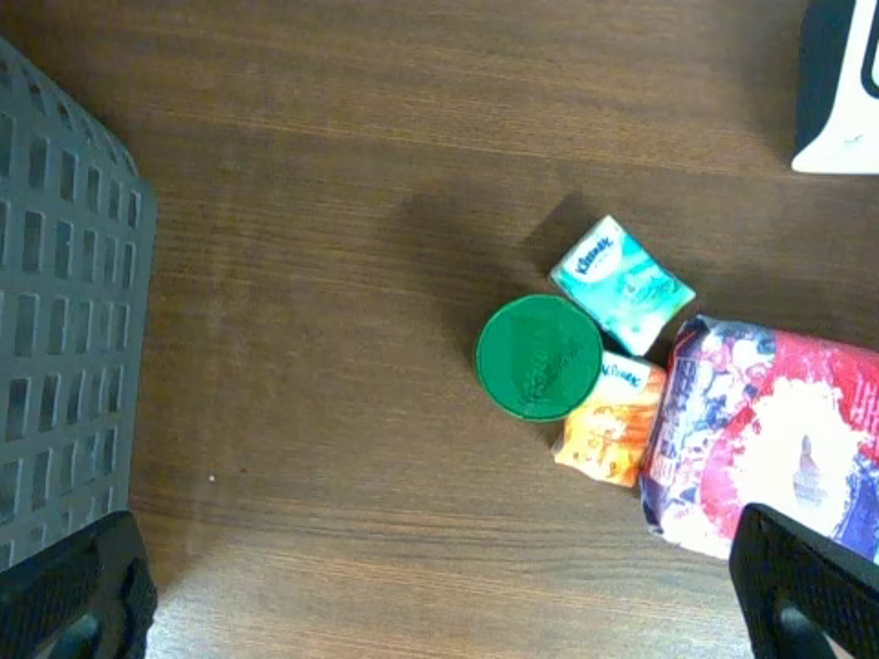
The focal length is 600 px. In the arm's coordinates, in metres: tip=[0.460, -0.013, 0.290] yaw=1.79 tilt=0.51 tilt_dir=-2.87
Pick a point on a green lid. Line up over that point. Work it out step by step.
Green lid: at (541, 350)
Spot straight below the gripper: (455, 404)
Gap right in the picture ≈ 0.044 m
Gap up in the picture ≈ 0.034 m
Picture right, in the arm's axes = (cos(yaw), sin(yaw)) = (cos(1.79), sin(1.79)) = (-0.217, 0.976)
Picture up, in the arm's axes = (-sin(yaw), cos(yaw)) = (-0.976, -0.217)
Move = gap right × picture right + gap up × picture up = 0.044 × (-0.217, 0.976) + 0.034 × (-0.976, -0.217) = (-0.043, 0.036) m
New position = tip + move = (0.460, -0.013) + (-0.043, 0.036) = (0.417, 0.023) m
Distance to move = √((-0.043)² + 0.036²) = 0.056 m
Lined up to begin with (within 0.02 m)? 0.056 ≥ 0.02, so no
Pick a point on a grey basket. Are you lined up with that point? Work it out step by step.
Grey basket: at (8, 204)
Spot straight below the gripper: (455, 404)
Gap right in the picture ≈ -0.183 m
Gap up in the picture ≈ 0.091 m
Picture right, in the arm's axes = (cos(yaw), sin(yaw)) = (cos(1.79), sin(1.79)) = (-0.217, 0.976)
Picture up, in the arm's axes = (-sin(yaw), cos(yaw)) = (-0.976, -0.217)
Move = gap right × picture right + gap up × picture up = -0.183 × (-0.217, 0.976) + 0.091 × (-0.976, -0.217) = (-0.049, -0.198) m
New position = tip + move = (0.460, -0.013) + (-0.049, -0.198) = (0.411, -0.211) m
Distance to move = √((-0.049)² + (-0.198)²) = 0.204 m
Lined up (within 0.02 m)? 0.204 ≥ 0.02, so no
